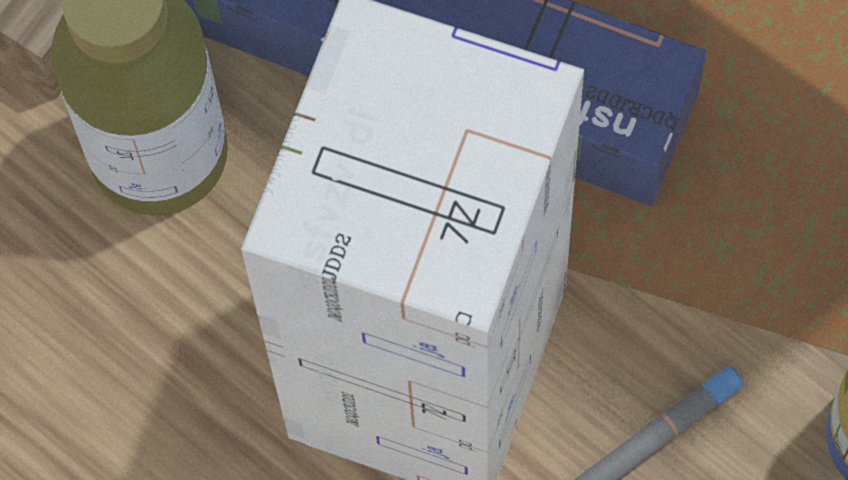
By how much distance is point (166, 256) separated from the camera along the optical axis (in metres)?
0.998

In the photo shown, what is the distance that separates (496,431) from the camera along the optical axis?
2.975 ft

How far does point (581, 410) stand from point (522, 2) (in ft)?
0.441

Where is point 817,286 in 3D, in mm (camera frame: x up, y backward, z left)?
(-15, -990, -130)

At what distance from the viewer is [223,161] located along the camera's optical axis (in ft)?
3.290

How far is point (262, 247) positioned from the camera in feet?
2.581

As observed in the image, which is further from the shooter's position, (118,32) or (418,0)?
(418,0)

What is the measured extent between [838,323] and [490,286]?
23.6 centimetres

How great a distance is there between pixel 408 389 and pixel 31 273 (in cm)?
18.7

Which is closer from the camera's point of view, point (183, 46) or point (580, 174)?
point (183, 46)

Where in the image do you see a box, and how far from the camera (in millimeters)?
[415,242], 786 millimeters

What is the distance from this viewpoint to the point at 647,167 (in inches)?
38.02

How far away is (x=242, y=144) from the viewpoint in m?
1.010

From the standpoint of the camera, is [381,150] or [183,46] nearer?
[381,150]

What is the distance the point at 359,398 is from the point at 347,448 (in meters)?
0.070

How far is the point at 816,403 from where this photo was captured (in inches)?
38.50

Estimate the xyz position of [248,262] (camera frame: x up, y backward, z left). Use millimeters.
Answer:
(-6, -797, 47)

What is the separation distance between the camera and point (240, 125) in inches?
39.85
